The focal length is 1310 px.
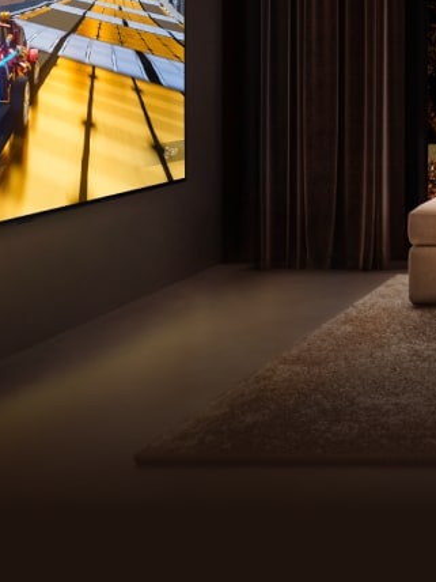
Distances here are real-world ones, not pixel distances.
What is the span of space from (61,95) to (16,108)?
1.06 feet

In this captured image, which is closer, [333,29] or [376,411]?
[376,411]

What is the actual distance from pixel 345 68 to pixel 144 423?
3123 millimetres

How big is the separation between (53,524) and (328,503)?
0.51 metres

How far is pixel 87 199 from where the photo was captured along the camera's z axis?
168 inches

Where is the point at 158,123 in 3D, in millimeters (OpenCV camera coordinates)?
(-225, -632, 4926)

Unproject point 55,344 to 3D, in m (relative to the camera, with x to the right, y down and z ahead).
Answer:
(-0.51, 0.17, 4.16)

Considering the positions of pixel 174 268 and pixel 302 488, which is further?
pixel 174 268

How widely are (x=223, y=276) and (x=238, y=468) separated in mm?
3001

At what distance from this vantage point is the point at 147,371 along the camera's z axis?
3.73 m

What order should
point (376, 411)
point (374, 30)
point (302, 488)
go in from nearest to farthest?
1. point (302, 488)
2. point (376, 411)
3. point (374, 30)

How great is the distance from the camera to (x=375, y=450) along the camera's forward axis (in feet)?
9.05

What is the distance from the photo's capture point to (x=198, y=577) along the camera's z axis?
212 centimetres

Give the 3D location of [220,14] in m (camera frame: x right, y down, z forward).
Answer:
(0.01, -1.26, 5.91)

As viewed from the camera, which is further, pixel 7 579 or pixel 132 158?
pixel 132 158

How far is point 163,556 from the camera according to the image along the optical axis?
2224 millimetres

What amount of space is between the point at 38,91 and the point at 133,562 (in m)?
1.98

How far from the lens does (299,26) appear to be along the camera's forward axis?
19.2 ft

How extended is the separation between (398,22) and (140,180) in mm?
1744

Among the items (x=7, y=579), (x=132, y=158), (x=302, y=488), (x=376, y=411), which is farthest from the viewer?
(x=132, y=158)

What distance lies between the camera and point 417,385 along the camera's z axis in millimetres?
3360

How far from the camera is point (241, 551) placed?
7.33ft

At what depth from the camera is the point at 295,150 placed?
592cm
